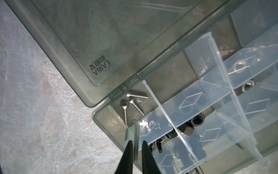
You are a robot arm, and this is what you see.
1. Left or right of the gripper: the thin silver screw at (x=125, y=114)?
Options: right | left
left
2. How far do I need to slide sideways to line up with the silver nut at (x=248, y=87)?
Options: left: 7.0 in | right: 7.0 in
right: 7.0 in
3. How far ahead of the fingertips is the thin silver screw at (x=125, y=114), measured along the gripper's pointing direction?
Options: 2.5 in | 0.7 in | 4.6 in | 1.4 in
2.5 in
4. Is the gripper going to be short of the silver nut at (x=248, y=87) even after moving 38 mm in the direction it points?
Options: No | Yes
Yes
